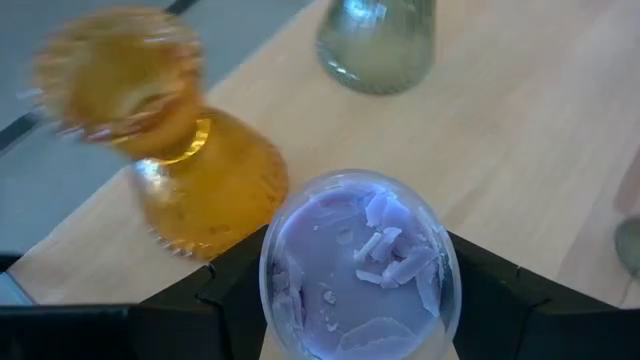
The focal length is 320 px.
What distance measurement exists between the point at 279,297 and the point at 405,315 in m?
0.034

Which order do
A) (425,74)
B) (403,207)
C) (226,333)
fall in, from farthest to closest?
(425,74) → (403,207) → (226,333)

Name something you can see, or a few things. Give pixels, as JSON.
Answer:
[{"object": "purple ribbed glass candle holder", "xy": [359, 262]}]

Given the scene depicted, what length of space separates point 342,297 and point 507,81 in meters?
0.183

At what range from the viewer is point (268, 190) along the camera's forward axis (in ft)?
0.507

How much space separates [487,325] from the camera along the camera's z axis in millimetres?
71

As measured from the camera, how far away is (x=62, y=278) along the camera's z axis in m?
0.153

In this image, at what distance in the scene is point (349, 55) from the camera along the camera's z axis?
6.90 inches

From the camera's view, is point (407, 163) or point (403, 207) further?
point (407, 163)

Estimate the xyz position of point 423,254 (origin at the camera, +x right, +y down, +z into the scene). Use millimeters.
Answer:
(27, 19, 85)

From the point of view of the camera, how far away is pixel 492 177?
0.580ft

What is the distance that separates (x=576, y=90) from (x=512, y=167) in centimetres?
7.5

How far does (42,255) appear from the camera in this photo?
157 millimetres

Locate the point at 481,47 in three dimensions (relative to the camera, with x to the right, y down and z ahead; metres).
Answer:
(0.103, -0.088, 0.208)

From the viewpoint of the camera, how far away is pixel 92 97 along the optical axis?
0.085 meters

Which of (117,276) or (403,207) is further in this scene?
(117,276)

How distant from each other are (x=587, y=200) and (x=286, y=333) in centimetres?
17.9

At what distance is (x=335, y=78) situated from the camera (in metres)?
0.192
